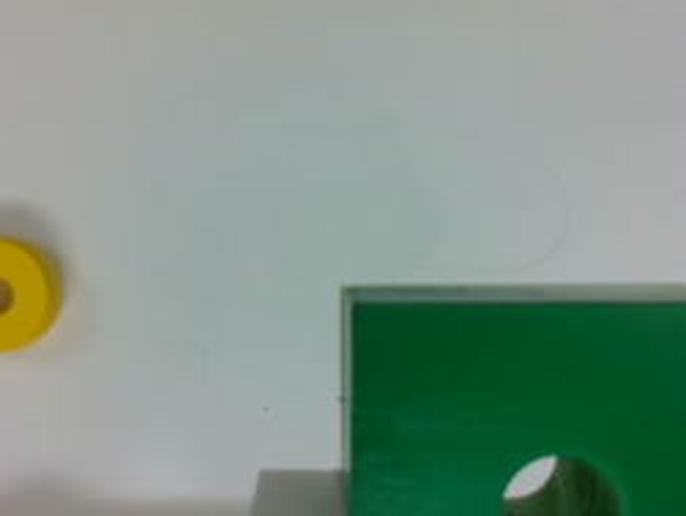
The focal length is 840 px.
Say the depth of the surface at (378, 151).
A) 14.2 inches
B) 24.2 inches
A
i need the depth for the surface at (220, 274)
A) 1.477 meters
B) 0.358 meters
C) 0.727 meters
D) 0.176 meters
B
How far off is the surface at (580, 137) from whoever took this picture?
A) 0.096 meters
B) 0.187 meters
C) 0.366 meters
C
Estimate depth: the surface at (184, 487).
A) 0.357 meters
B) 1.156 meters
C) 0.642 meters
A
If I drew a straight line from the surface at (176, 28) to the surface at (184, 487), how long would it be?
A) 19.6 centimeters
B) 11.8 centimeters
A
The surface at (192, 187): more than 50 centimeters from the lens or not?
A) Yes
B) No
B
